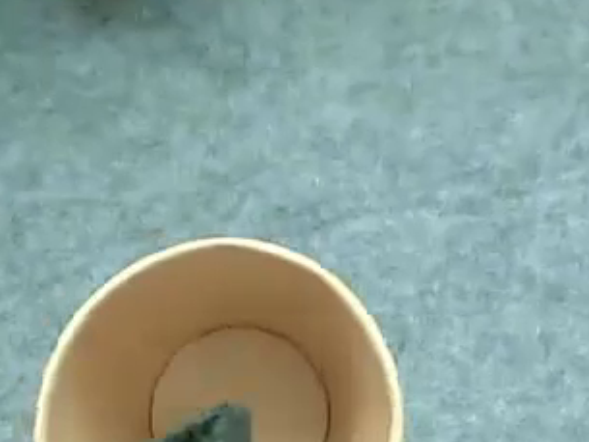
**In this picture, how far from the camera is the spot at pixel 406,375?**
The depth is 270 mm.

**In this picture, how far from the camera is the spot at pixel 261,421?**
The depth is 263 mm.

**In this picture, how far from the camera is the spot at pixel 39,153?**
The depth is 280 mm.

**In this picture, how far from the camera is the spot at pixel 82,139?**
The depth is 281 mm.

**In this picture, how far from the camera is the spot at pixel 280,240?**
The depth is 276 mm.

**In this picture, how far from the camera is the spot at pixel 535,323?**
The depth is 273 mm.

